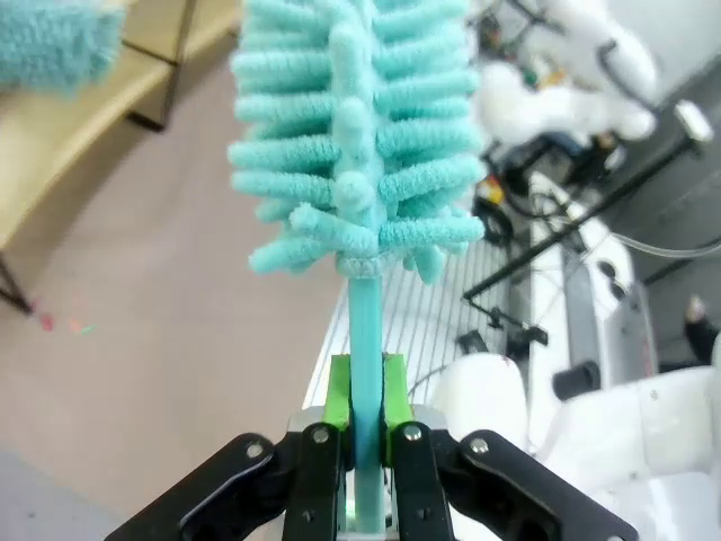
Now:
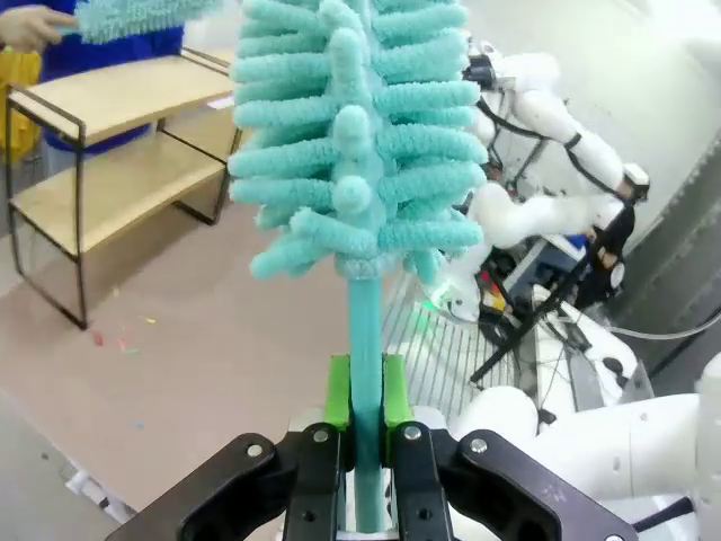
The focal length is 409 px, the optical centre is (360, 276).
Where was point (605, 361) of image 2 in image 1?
[600, 264]
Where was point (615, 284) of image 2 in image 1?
[611, 165]
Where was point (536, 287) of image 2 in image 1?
[537, 177]
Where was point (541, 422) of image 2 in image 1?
[533, 342]
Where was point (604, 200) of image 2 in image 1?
[630, 108]
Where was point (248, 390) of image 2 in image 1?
[222, 353]
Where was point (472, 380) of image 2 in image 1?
[465, 296]
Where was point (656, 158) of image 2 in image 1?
[662, 42]
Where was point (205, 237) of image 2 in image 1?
[155, 151]
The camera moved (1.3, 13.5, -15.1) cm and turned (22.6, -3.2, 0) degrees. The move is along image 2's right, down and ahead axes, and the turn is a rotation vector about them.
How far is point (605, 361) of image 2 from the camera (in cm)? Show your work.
Same point in image 1: (600, 264)
Lens distortion: too large to triangulate
Depth: about 128.0 cm
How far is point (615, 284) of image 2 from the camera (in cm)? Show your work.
Same point in image 1: (611, 165)
Lens distortion: too large to triangulate
Depth: about 249.2 cm
